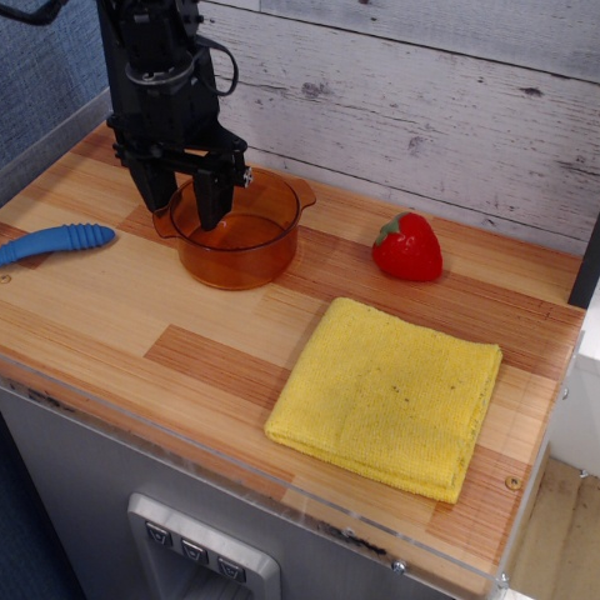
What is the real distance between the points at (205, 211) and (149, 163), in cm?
4.8
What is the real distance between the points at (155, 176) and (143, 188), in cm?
1.1
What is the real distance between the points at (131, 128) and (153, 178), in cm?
3.7
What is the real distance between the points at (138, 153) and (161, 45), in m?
0.084
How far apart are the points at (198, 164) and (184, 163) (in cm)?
1.1
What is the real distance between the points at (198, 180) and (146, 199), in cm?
5.5
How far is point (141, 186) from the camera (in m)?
0.509
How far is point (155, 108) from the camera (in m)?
0.458
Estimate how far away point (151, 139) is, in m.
0.477
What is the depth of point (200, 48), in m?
0.463
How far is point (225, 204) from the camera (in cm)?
51.4
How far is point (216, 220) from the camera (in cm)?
50.1
